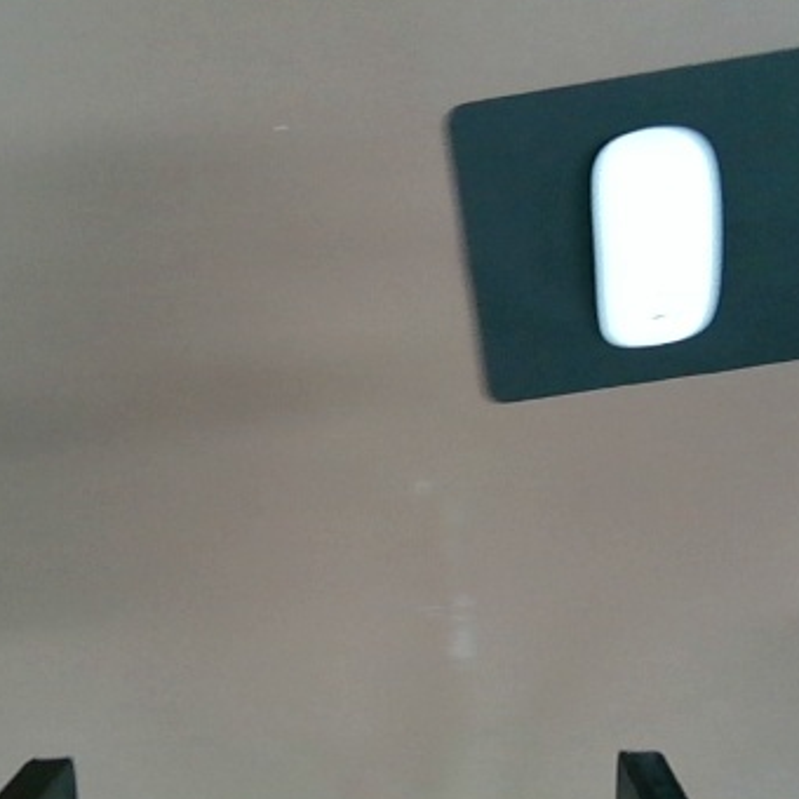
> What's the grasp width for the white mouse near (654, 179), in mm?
around 65 mm
